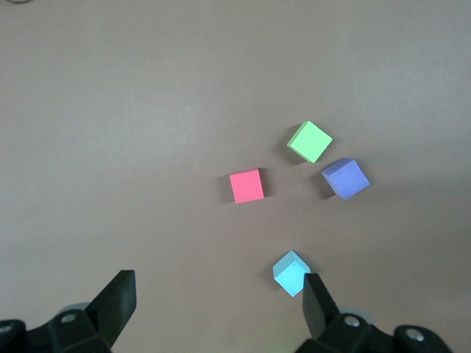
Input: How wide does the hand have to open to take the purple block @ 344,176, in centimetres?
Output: It's about 6.6 cm across.
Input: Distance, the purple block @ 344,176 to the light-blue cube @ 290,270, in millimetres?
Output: ~227 mm
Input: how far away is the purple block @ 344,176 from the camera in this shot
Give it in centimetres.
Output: Maybe 57.4 cm.
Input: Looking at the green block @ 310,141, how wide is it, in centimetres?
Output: My estimate is 6.5 cm.
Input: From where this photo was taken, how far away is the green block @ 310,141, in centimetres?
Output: 56.7 cm.
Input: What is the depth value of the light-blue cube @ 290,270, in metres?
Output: 0.606 m.
